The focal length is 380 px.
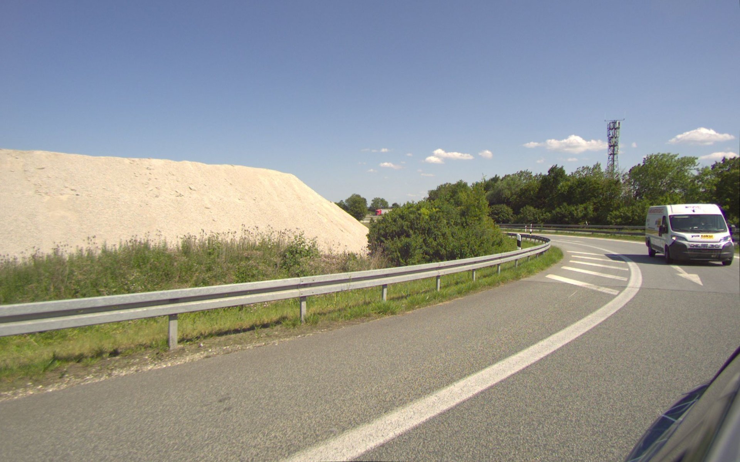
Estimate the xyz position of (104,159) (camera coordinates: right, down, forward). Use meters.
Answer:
(-21.04, -5.22, 30.89)

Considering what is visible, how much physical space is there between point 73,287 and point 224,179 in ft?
80.8

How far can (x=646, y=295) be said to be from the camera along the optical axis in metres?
8.48

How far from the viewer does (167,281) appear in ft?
44.5

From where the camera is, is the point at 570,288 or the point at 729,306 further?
the point at 570,288

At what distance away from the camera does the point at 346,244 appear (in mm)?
34576

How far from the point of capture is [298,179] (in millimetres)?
42847

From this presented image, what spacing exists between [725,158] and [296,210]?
5141cm

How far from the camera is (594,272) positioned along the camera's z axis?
13055 mm

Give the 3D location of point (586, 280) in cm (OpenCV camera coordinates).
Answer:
(643, 150, 1114)

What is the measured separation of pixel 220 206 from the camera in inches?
1231

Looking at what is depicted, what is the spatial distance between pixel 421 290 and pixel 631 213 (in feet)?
195

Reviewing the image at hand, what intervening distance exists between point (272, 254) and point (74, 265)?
7086mm

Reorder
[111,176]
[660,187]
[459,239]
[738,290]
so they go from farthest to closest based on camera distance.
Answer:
[660,187]
[111,176]
[459,239]
[738,290]

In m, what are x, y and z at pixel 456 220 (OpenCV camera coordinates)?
(5.23, -0.34, 21.88)

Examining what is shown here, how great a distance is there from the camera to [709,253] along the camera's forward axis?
14731mm

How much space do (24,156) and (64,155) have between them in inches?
91.5

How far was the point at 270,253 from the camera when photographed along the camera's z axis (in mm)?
16805

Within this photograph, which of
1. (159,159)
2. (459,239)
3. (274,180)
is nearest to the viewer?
(459,239)

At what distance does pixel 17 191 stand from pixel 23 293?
61.8 feet

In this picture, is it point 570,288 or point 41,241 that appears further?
point 41,241

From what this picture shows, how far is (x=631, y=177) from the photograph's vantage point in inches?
2393

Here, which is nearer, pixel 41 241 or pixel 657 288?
pixel 657 288
